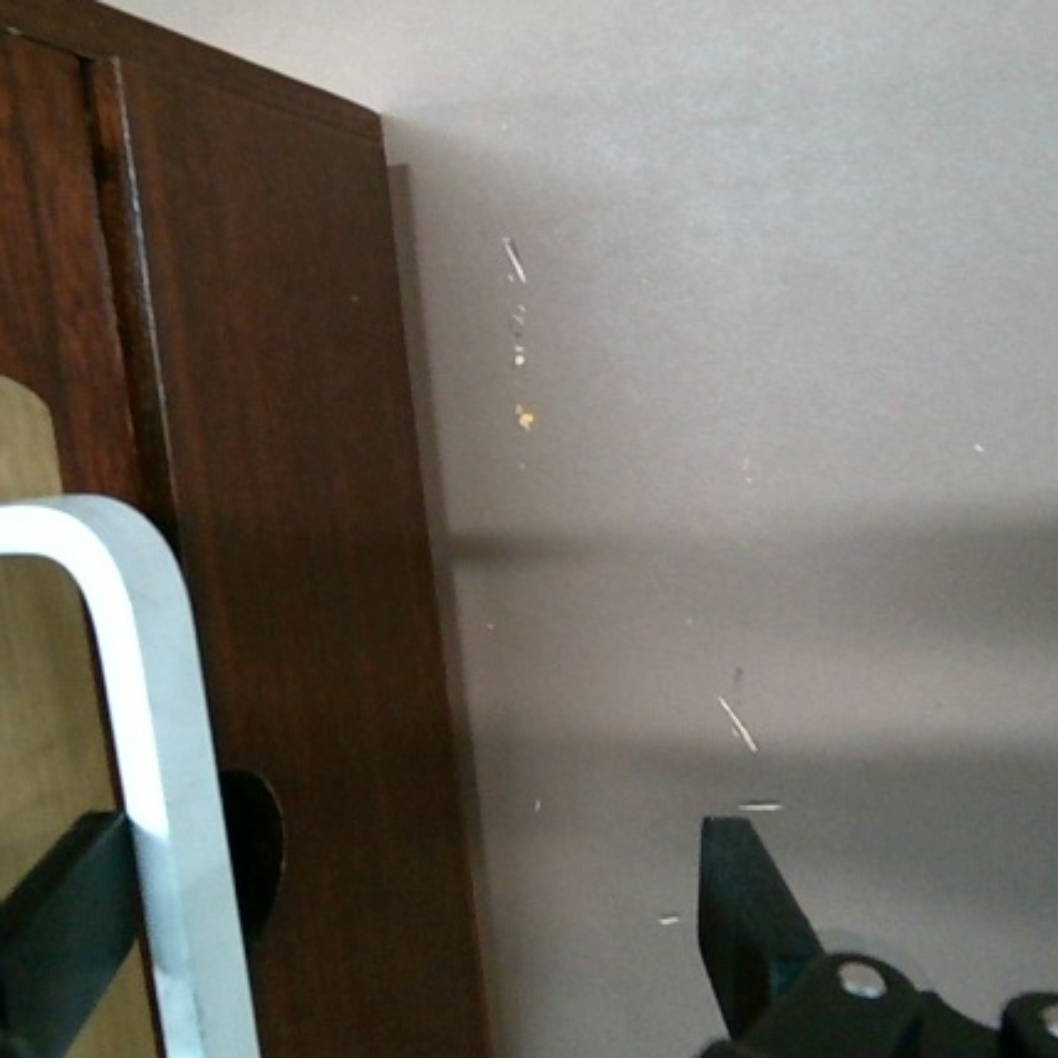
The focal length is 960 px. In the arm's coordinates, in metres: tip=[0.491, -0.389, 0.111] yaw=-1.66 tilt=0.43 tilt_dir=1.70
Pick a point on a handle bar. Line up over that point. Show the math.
Handle bar: at (162, 761)
Where the gripper would land: (621, 620)
Gap right in the image ~ -0.023 m
Gap up in the image ~ 0.025 m, after correcting for the viewing angle (in raw pixels, the point is below the landing spot)
Image right, in the arm's axes = (cos(yaw), sin(yaw)) = (cos(-1.66), sin(-1.66)) = (-0.089, -0.996)
Image up, in the arm's axes = (-sin(yaw), cos(yaw)) = (0.996, -0.089)
Move = gap right * image right + gap up * image up = -0.023 * (-0.089, -0.996) + 0.025 * (0.996, -0.089) = (0.027, 0.021) m
Target = tip + move = (0.491, -0.389) + (0.027, 0.021) = (0.518, -0.368) m
Length of the move = sqrt(0.027**2 + 0.021**2) = 0.034 m
Already lined up (within 0.02 m)? 0.034 >= 0.02, so no
